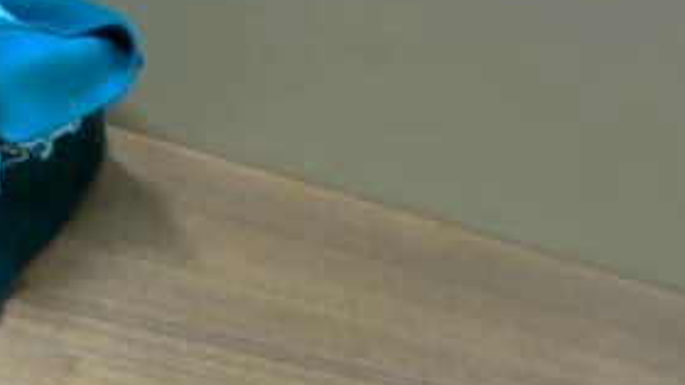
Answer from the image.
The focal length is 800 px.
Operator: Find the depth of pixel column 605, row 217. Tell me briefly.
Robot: 0.648 meters from the camera.
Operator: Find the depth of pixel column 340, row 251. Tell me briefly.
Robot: 0.548 meters from the camera.
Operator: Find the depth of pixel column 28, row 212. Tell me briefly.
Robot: 0.418 meters from the camera.
